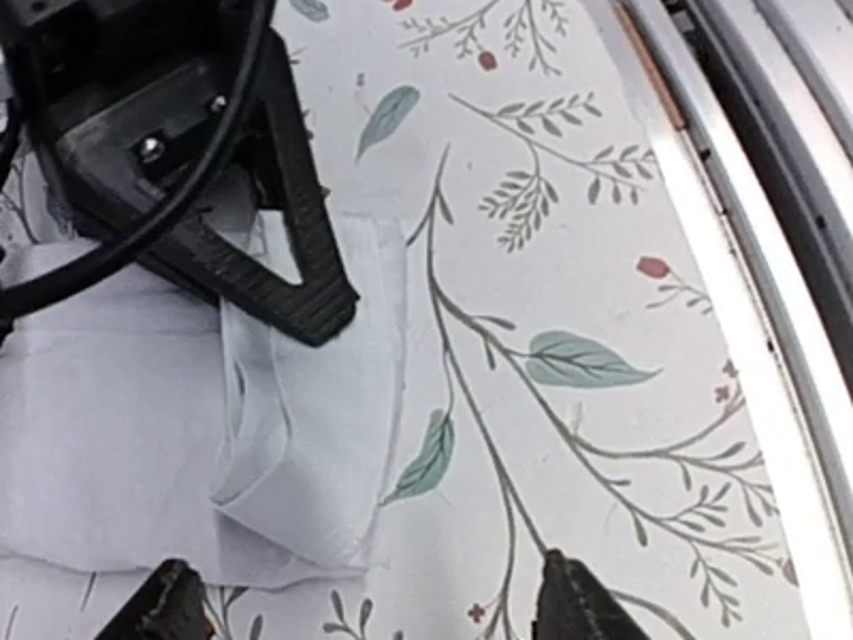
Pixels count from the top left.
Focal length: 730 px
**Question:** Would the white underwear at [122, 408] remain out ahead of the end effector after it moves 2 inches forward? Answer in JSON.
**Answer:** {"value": true}

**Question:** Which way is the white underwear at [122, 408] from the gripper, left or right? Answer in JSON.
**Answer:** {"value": "left"}

